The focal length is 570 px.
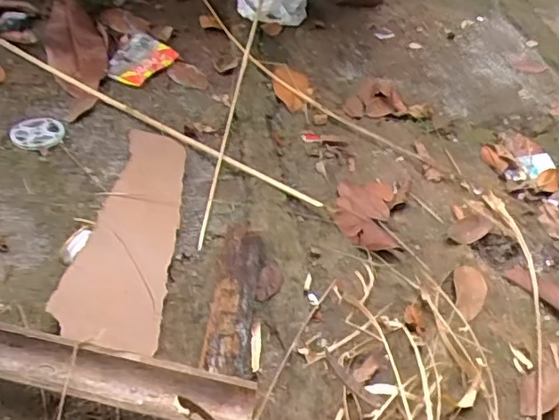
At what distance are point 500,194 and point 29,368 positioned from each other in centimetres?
85.2

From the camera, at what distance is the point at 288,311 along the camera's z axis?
853 mm

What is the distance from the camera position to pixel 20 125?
106.4cm

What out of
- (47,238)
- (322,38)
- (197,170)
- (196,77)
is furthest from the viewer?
(322,38)

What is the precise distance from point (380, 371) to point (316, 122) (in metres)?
0.545

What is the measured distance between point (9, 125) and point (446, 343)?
2.879 feet

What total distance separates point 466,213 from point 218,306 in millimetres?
501

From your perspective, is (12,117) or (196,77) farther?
(196,77)

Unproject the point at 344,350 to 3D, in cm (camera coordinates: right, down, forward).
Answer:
(9.1, 19.8, 80.1)

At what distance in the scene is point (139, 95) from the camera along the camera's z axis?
3.822ft

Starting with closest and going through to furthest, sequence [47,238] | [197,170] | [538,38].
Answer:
[47,238], [197,170], [538,38]

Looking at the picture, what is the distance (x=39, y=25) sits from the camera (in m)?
1.255

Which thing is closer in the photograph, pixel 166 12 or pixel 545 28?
pixel 166 12

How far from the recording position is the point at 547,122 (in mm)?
1288

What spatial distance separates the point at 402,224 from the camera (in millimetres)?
1004

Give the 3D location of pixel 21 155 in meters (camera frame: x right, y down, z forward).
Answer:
(-0.464, -0.098, 1.018)

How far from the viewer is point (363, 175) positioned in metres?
1.080

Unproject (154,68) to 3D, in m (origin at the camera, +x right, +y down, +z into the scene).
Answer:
(-0.268, -0.304, 1.211)

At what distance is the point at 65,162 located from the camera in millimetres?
1027

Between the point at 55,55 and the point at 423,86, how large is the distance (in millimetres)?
833

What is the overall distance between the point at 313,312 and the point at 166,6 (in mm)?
873

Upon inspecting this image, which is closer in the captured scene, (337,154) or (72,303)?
(72,303)

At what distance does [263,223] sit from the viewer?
3.173ft
